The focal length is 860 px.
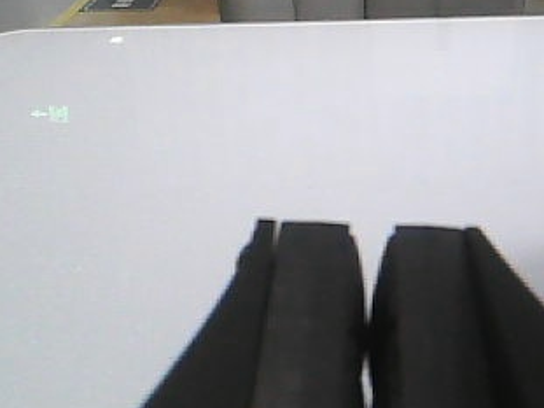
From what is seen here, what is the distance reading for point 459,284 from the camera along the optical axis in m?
0.11

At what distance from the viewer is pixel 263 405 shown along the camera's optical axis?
85mm

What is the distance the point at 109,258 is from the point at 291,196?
0.12 meters

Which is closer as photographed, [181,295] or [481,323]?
[481,323]

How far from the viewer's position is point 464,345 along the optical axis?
9.6 centimetres

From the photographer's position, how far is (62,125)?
682 millimetres

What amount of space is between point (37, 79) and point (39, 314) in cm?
35.5

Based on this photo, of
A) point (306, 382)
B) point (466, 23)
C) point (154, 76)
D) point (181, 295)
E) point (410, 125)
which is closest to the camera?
point (306, 382)

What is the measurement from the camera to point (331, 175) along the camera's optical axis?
582 mm

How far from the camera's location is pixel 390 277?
109mm

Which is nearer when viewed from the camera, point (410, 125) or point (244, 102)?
point (410, 125)

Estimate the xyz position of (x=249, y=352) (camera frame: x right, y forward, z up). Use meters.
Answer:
(-0.002, 0.091, -0.015)

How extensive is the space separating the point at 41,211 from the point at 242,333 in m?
0.49

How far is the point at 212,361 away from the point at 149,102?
0.64 m

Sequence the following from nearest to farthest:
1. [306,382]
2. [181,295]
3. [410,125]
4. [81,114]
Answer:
[306,382] < [181,295] < [410,125] < [81,114]

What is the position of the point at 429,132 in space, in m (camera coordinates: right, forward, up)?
(0.117, 0.633, 0.052)

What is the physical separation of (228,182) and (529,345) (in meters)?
0.50

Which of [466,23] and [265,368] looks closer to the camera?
[265,368]

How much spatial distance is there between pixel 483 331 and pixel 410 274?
1.4 cm

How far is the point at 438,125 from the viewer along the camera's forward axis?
0.65 m

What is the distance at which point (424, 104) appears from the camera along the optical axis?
68.0 cm

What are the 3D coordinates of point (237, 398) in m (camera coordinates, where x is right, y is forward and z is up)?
(-0.003, 0.083, -0.018)

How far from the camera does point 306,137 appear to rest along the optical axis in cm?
64.0
